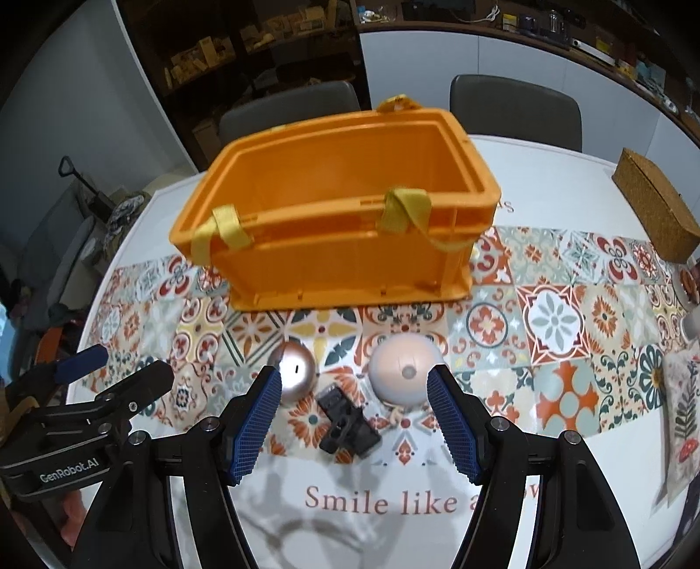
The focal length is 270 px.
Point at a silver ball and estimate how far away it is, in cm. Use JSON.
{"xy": [295, 372], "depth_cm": 25.0}
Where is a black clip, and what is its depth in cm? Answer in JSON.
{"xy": [346, 423], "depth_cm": 20.7}
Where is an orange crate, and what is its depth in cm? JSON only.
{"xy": [337, 210], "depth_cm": 18.1}
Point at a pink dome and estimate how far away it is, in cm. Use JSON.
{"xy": [405, 370], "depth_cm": 22.9}
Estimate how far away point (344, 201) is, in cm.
18.3
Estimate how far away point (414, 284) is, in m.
0.287
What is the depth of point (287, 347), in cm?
26.5
